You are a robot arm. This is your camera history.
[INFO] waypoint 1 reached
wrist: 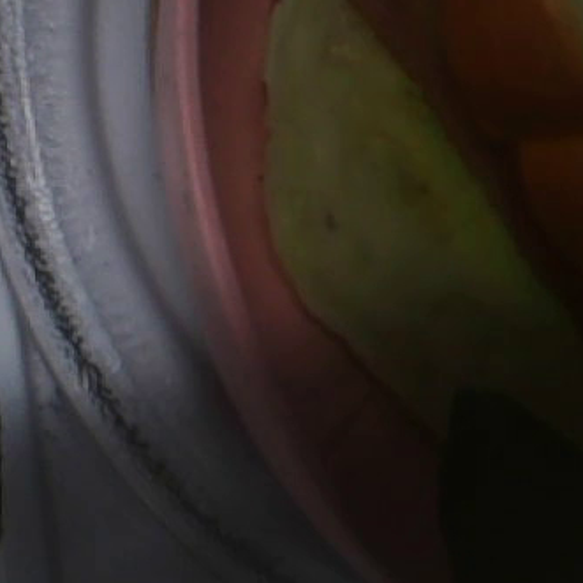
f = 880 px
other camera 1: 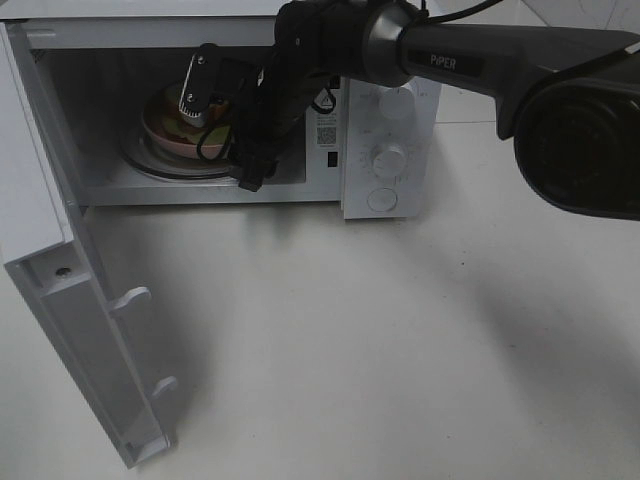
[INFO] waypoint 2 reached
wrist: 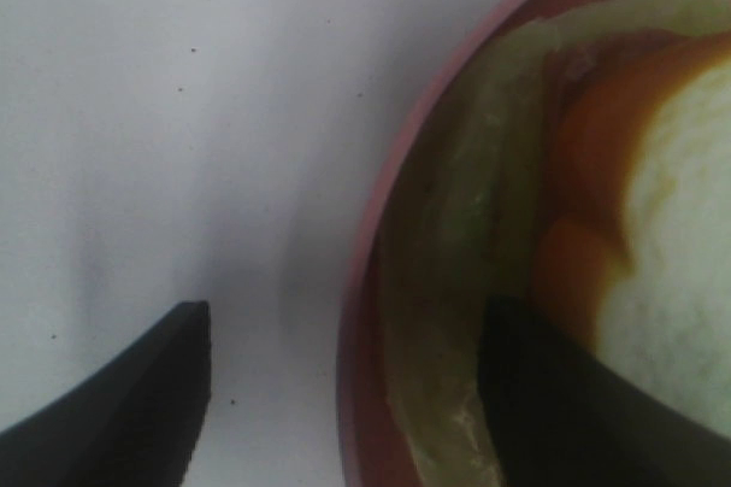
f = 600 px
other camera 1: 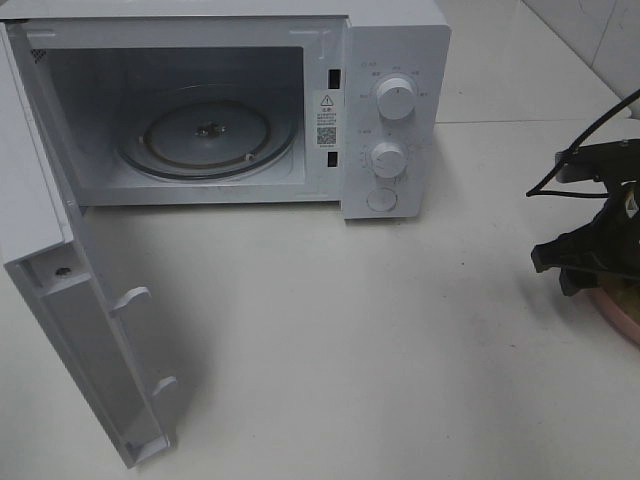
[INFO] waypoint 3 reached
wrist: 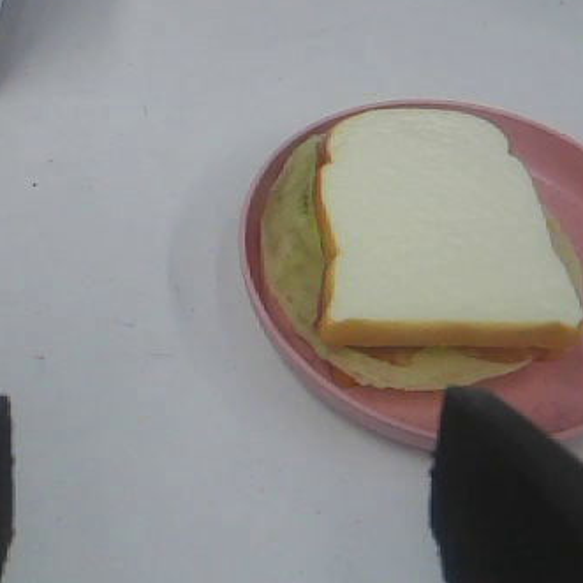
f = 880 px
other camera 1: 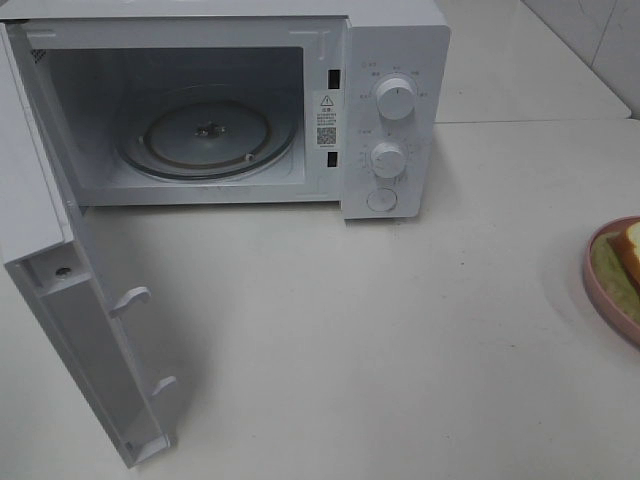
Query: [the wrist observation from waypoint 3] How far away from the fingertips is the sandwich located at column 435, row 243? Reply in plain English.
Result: Distance from the claw tips to the sandwich located at column 435, row 243 is estimated at 29.5cm.
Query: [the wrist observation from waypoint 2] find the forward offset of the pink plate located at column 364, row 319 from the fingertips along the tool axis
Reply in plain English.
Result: The gripper's remaining advance to be level with the pink plate located at column 364, row 319 is 1.3cm.
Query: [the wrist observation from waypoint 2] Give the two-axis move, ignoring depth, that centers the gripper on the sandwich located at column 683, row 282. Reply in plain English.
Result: Pointing the fingers straight at the sandwich located at column 683, row 282 calls for a shift of 5.9cm right and 1.8cm up.
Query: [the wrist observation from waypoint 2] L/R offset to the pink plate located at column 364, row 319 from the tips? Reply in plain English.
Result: The horizontal offset in the image from the tool tip to the pink plate located at column 364, row 319 is 0.4cm right.
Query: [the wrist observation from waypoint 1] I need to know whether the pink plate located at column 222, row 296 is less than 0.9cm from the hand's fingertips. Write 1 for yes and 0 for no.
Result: 0
